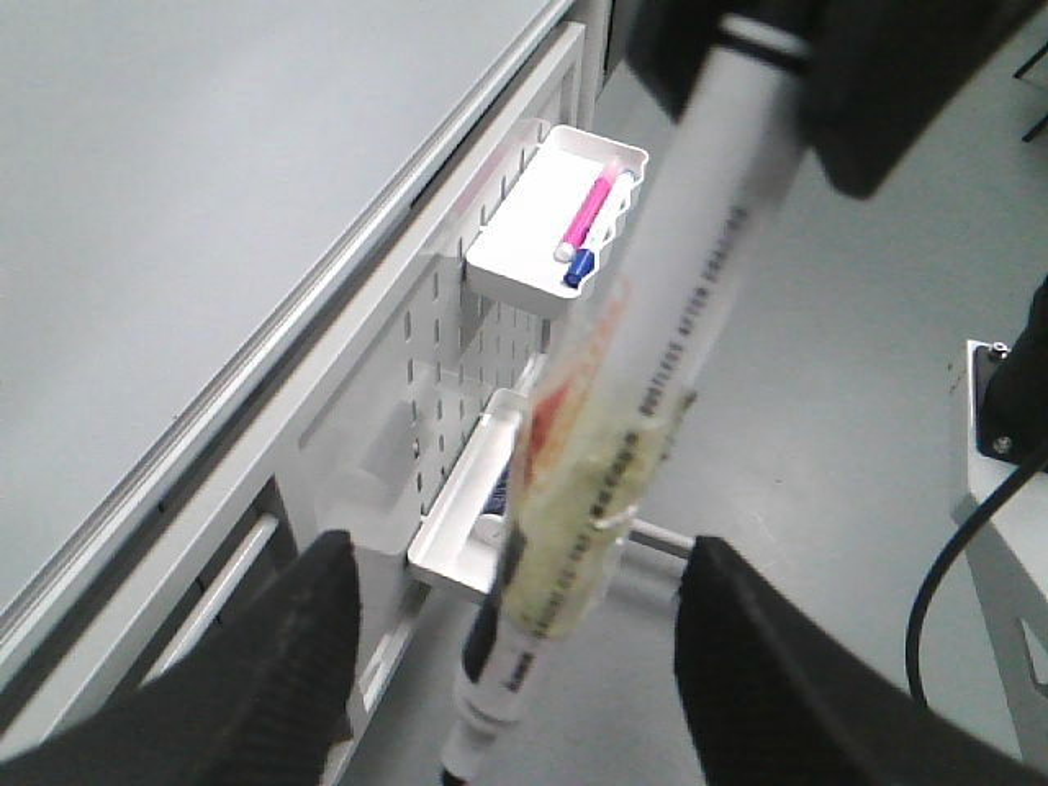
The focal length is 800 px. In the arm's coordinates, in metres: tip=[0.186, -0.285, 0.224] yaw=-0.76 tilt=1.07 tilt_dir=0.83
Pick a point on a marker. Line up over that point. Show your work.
Marker: pixel (655, 377)
Spot straight below the gripper: (521, 635)
Error right in the image: about 0.017 m
Error up in the image: about 0.018 m
Image right, in the arm's axes = (cos(yaw), sin(yaw)) = (cos(-0.76), sin(-0.76)) = (0.725, -0.689)
Image up, in the arm's axes = (-sin(yaw), cos(yaw)) = (0.689, 0.725)
Move = error right * image right + error up * image up = 0.017 * (0.725, -0.689) + 0.018 * (0.689, 0.725) = (0.025, 0.001) m
Goal = tip + move = (0.186, -0.285) + (0.025, 0.001) = (0.211, -0.284) m
Distance to move = sqrt(0.025^2 + 0.001^2) = 0.025 m
Lined up already (within 0.02 m)? 0.025 >= 0.02, so no
